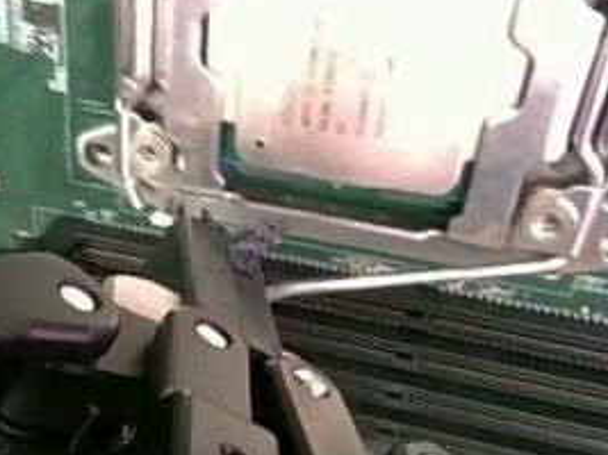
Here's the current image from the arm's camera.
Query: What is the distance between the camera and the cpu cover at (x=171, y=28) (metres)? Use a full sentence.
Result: The camera sees the cpu cover at (x=171, y=28) at a depth of 0.152 metres.
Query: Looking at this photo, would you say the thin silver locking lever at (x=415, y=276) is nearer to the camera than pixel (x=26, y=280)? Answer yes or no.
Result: No.
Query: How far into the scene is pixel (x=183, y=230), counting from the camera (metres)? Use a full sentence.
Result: Pixel (x=183, y=230) lies at roughly 0.148 metres from the camera.
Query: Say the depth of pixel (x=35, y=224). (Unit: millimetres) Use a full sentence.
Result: Pixel (x=35, y=224) is at a depth of 187 millimetres.
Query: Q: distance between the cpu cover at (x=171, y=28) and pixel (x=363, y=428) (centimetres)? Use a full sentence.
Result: The segment joining the cpu cover at (x=171, y=28) and pixel (x=363, y=428) has a length of 9.3 centimetres.
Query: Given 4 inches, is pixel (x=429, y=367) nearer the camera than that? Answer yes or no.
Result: No.
